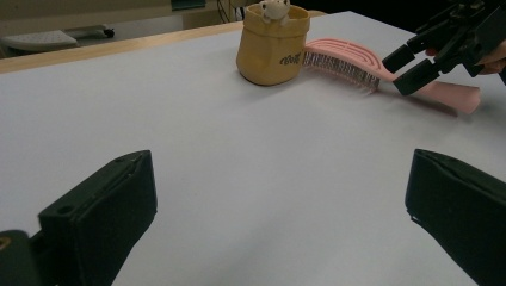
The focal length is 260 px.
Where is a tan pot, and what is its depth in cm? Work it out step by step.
Location: (269, 58)
Endpoints: (241, 38), (302, 49)
Size in the image = √((302 − 241)² + (49 − 38)²) = 62 px
Real size ≈ 7.3 cm
Distance from the camera = focal length × real size / size in the image = 260 × 7.3 / 62 = 30.6 cm
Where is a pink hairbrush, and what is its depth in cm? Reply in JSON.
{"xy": [338, 56], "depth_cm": 32.6}
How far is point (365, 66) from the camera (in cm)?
32.0
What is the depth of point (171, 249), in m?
0.159
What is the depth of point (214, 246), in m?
0.163
